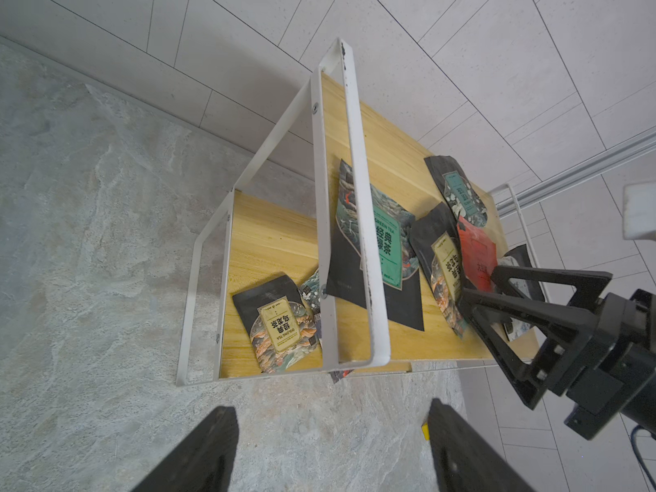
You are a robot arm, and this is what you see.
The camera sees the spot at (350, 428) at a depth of 48.5 cm.
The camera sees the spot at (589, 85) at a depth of 49.3 cm.
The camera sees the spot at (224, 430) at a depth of 8.4 cm.
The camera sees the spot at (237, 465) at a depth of 36.4 cm.
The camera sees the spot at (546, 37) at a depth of 43.4 cm.
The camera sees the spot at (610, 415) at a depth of 15.4 cm.
